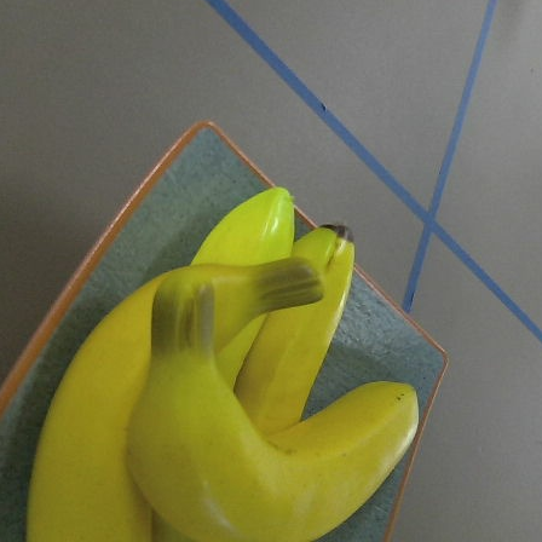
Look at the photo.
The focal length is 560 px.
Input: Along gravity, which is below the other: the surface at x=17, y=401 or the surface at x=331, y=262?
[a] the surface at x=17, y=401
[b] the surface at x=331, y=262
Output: [a] the surface at x=17, y=401
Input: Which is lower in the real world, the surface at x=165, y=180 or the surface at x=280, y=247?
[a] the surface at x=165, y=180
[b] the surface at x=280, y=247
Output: [a] the surface at x=165, y=180
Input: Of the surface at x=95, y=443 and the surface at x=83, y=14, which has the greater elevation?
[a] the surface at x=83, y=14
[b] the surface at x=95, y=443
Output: [b] the surface at x=95, y=443
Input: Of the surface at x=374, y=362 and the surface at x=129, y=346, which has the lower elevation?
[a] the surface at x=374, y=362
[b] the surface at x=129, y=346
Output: [a] the surface at x=374, y=362
